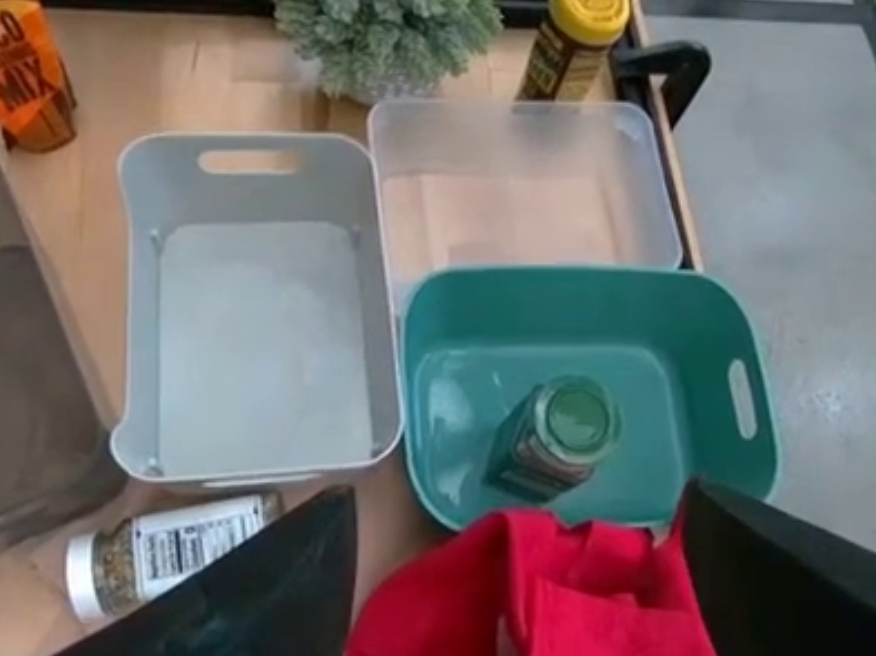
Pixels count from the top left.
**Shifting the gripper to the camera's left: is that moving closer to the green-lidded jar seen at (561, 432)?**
No

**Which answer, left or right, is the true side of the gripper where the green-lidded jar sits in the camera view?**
Right

